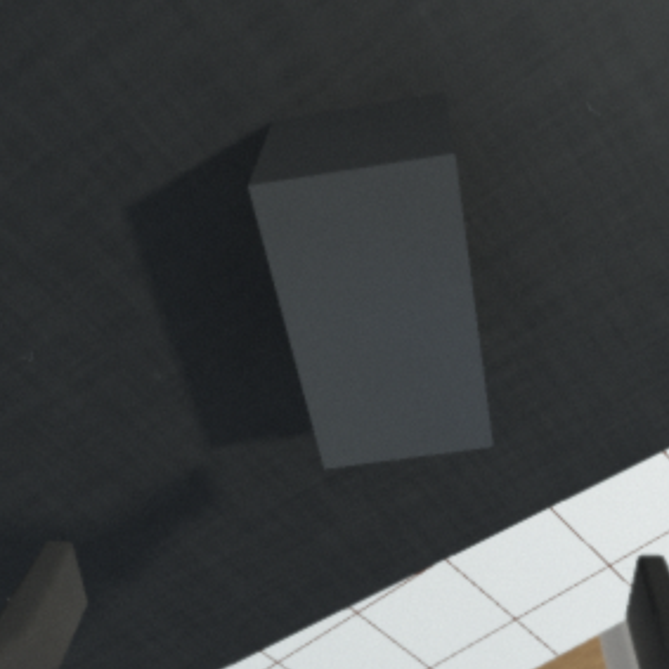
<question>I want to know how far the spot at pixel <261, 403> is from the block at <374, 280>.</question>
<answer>Roughly 94 millimetres in a straight line.</answer>
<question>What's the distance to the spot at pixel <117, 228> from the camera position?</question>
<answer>That's 268 millimetres.</answer>
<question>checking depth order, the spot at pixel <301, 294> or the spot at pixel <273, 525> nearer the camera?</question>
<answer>I'd say the spot at pixel <301, 294>.</answer>
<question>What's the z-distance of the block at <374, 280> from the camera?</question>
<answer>Roughly 216 millimetres.</answer>
